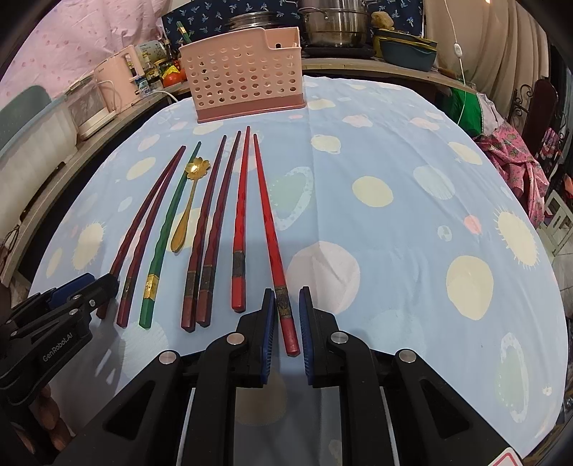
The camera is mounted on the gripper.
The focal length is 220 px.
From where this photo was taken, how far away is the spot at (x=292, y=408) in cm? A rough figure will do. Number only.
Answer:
9
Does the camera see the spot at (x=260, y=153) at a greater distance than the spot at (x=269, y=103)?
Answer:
no
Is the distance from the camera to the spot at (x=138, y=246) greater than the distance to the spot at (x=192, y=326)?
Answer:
yes
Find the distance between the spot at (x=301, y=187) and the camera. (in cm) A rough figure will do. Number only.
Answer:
18
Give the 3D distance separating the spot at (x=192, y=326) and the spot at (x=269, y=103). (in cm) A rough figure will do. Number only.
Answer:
33
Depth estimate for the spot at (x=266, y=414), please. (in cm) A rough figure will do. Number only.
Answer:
9
